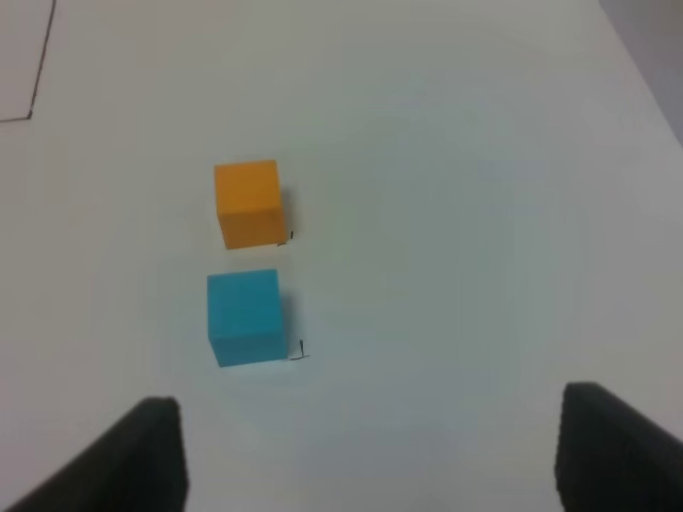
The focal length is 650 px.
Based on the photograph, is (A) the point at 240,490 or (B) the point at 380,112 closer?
(A) the point at 240,490

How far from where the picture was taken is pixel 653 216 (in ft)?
1.475

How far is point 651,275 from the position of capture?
16.61 inches

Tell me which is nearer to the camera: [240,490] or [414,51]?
[240,490]

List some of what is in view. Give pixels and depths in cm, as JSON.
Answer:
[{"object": "blue cube", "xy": [247, 316], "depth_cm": 35.9}, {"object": "orange cube", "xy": [251, 204], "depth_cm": 40.3}]

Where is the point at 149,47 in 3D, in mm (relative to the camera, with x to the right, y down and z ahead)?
(-162, -176, 549)

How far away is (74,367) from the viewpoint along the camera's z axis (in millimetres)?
385

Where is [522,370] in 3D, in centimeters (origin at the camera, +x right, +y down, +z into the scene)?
(10.5, 6.7, 38.4)

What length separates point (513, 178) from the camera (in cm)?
46.9

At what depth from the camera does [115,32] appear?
560mm

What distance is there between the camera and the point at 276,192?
408 mm

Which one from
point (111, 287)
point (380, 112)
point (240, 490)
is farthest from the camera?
point (380, 112)

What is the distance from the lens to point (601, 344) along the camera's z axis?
394 mm

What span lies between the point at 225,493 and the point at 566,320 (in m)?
0.224

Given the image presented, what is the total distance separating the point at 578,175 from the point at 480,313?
0.141 meters

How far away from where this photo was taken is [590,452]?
10.5 centimetres

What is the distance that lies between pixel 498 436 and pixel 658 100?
31.5 centimetres

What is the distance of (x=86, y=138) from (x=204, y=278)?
161mm
